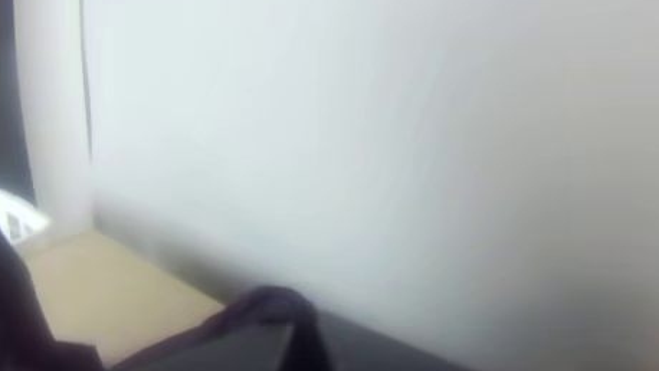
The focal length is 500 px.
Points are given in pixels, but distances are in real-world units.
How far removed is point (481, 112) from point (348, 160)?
230 mm

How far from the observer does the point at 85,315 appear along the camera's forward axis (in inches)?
26.25

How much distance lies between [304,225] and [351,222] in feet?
0.335

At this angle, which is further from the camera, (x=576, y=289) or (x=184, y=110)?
(x=184, y=110)

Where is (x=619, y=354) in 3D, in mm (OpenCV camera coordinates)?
(417, 238, 589)

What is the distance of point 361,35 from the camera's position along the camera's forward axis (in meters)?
0.697

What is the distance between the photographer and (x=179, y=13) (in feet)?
2.996

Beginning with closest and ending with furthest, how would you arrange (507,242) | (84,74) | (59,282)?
(507,242) < (59,282) < (84,74)

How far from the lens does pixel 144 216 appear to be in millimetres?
1171

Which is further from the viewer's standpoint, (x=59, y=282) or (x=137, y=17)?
(x=137, y=17)

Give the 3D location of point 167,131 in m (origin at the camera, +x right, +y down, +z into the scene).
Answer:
(-0.349, -0.118, 1.028)

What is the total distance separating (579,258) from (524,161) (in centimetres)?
15.1

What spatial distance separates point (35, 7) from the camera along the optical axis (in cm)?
132.0

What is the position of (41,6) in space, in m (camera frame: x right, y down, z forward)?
(-0.899, -0.570, 1.289)

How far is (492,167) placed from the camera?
63.9cm

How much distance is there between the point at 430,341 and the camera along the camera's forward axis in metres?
0.774

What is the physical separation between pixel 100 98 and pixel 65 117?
259 mm

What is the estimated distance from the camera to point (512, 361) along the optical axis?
0.696 meters

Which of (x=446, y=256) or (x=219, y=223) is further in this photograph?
(x=219, y=223)

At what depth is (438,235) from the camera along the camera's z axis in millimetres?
718

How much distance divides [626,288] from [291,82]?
59.8 centimetres

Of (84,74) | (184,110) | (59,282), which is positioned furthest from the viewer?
(84,74)

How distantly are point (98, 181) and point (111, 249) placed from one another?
51.9 centimetres
